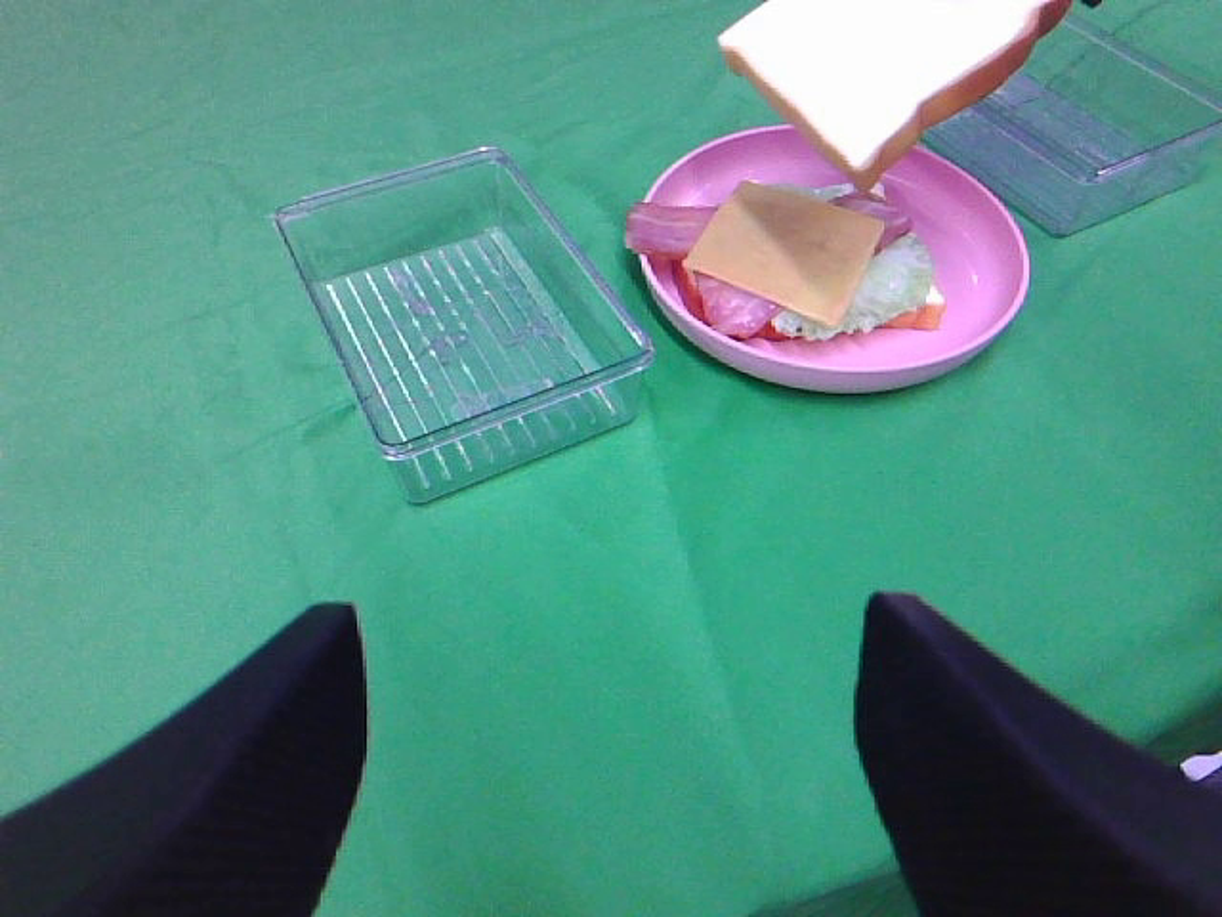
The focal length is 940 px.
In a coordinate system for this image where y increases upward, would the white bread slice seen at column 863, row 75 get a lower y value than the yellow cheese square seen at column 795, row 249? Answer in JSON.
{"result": "no"}
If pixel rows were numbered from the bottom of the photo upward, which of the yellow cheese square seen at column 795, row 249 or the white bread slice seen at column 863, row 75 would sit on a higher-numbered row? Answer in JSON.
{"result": "the white bread slice"}
